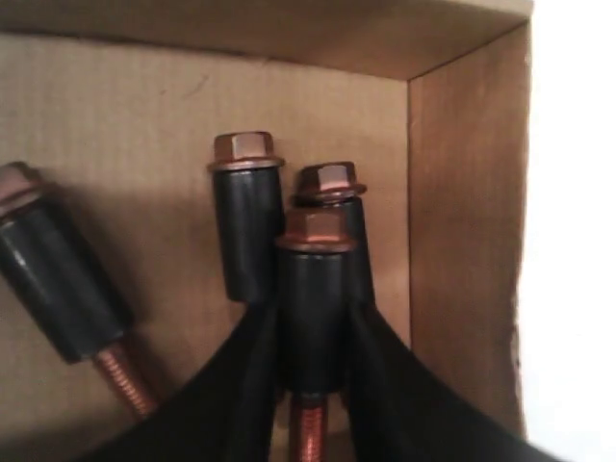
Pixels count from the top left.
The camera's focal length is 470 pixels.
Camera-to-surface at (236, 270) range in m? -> 0.121
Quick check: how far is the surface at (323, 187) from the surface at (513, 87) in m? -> 0.056
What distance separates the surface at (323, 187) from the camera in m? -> 0.129
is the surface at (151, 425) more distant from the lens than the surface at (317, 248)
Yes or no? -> no
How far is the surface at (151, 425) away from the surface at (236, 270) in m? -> 0.056
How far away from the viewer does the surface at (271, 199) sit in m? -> 0.122
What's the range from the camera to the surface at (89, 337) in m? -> 0.105
